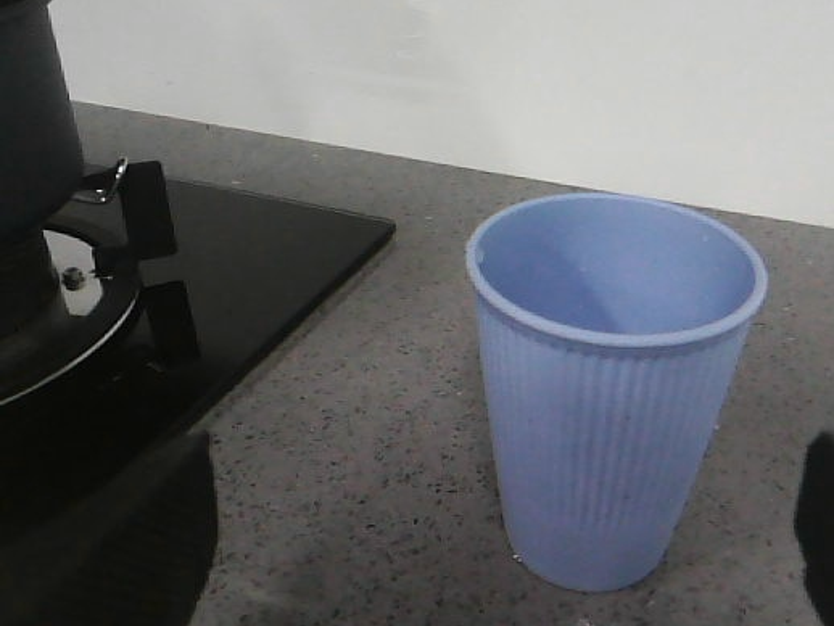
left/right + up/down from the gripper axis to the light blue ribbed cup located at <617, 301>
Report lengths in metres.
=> 0.032 metres right, then 0.024 metres down
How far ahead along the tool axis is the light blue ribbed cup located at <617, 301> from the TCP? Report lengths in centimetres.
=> 13.1 centimetres
